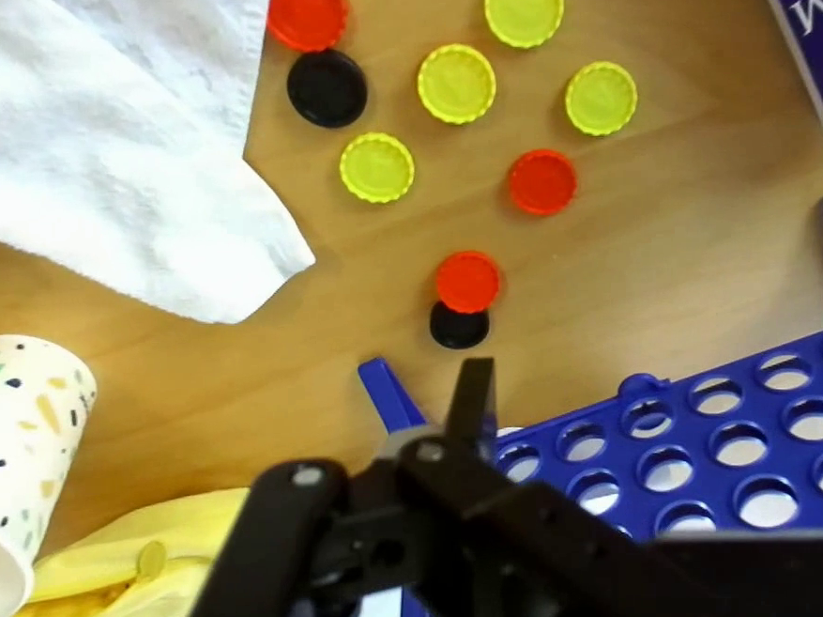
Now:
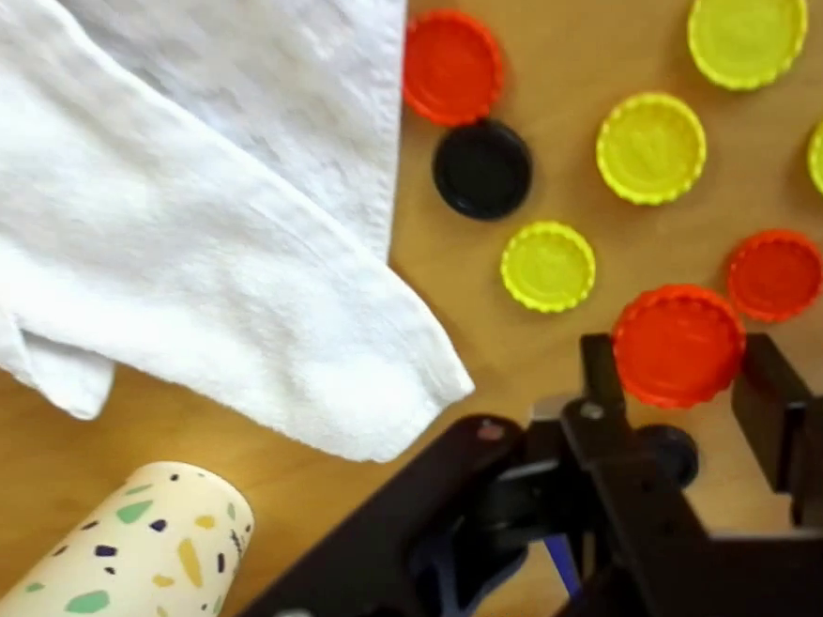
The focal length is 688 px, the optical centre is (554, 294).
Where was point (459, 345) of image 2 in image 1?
[303, 226]
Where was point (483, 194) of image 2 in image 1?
[327, 107]
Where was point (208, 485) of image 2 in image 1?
[55, 353]
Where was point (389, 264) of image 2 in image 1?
[245, 158]
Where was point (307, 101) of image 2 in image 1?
[181, 19]
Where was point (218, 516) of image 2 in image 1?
[67, 379]
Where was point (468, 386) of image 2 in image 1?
[310, 260]
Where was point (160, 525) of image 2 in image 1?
[16, 382]
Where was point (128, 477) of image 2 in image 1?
out of view
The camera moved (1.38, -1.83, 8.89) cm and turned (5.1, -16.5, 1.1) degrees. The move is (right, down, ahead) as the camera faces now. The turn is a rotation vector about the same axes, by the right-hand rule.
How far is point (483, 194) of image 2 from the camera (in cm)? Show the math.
Match in image 1: (327, 107)
Lens distortion: small
Corrected for the turn = (327, 107) rotated by (-5.1, 16.5, -1.1) degrees = (533, 182)
Disparity in x = 533 - 483 = 50 px
Pixels from centre = 533 - 554 = -21 px
Depth = (focal length · move right - pixels from centre · move ahead) / disparity = (688 · 1.38 - (-21) · 8.89) / 50 = (949.44 - (-186.69)) / 50 = 1136.13 / 50 = 22.7 cm
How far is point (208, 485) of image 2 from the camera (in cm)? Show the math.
Match in image 1: (55, 353)
Lens distortion: small
Corrected for the turn = (55, 353) rotated by (-5.1, 16.5, -1.1) degrees = (309, 409)
Disparity in x = 309 - 208 = 101 px
Pixels from centre = 309 - 554 = -245 px
Depth = (focal length · move right - pixels from centre · move ahead) / disparity = (688 · 1.38 - (-245) · 8.89) / 101 = (949.44 - (-2178.05)) / 101 = 3127.49 / 101 = 31.0 cm
